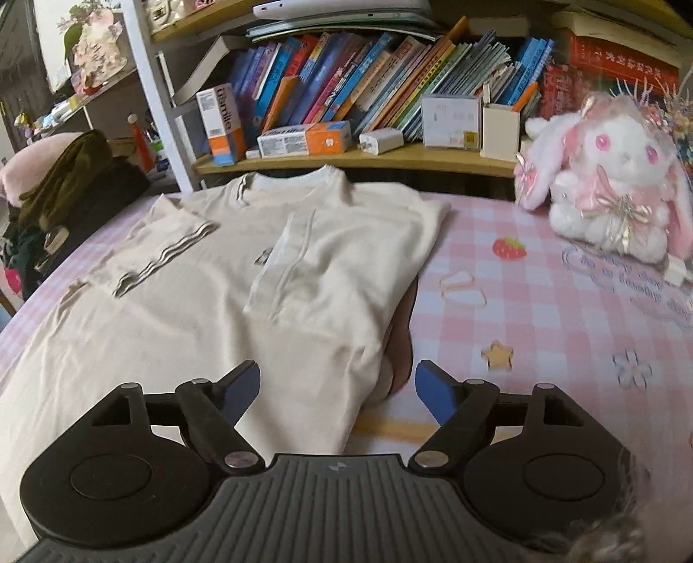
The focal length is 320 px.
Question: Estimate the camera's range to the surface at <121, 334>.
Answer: 12 inches

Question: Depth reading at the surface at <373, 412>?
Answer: 8 inches

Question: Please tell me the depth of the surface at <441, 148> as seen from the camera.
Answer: 17 inches

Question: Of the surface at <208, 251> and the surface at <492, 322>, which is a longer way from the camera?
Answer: the surface at <208, 251>

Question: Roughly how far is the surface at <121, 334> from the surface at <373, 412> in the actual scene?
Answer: 11 inches

